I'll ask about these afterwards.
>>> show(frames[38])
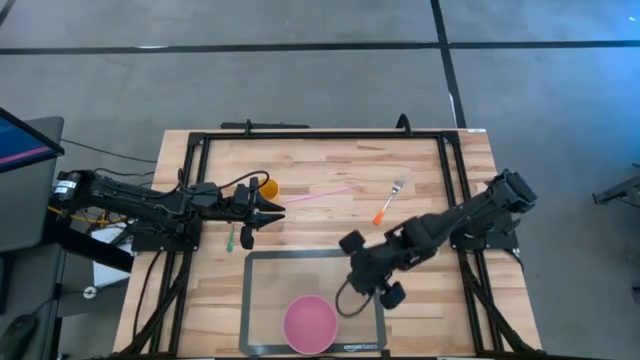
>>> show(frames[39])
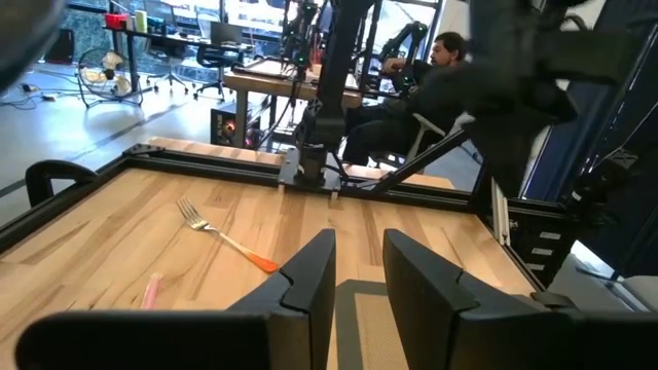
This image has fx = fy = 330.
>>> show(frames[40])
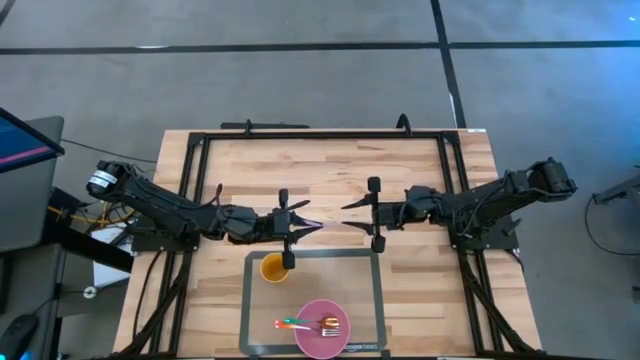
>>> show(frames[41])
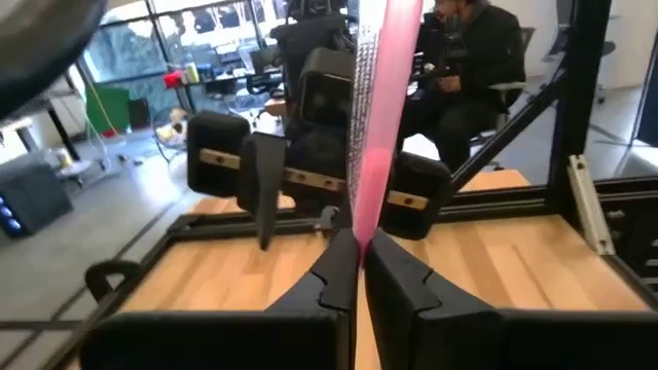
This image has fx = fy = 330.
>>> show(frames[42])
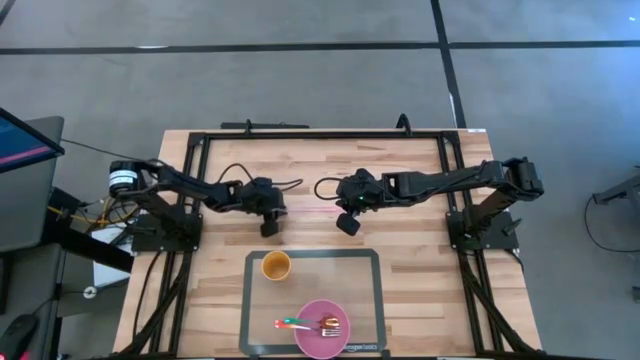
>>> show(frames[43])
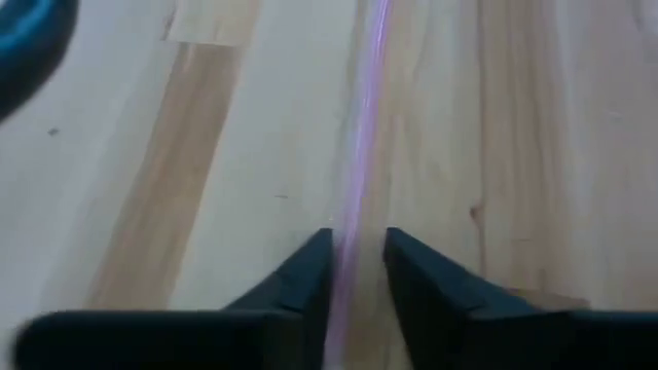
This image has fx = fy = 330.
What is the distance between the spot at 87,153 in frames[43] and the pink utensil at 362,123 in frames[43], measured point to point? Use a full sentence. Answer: Between the spot at 87,153 in frames[43] and the pink utensil at 362,123 in frames[43], the distance is 9.0cm.
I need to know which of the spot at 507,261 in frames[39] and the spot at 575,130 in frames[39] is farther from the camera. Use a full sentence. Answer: Of the spot at 507,261 in frames[39] and the spot at 575,130 in frames[39], the one farther from the camera is the spot at 575,130 in frames[39].
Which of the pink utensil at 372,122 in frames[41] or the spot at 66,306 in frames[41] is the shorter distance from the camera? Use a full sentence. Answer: The nearer to the camera, of the pink utensil at 372,122 in frames[41] and the spot at 66,306 in frames[41], is the pink utensil at 372,122 in frames[41].
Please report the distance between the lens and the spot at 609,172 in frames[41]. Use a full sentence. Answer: Looking through the camera, the spot at 609,172 in frames[41] is about 225.3cm away.
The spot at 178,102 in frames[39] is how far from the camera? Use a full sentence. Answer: The camera's distance to the spot at 178,102 in frames[39] comes out to 423.6cm.
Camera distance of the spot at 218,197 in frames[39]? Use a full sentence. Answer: The spot at 218,197 in frames[39] has a depth from the camera of 61.7cm.
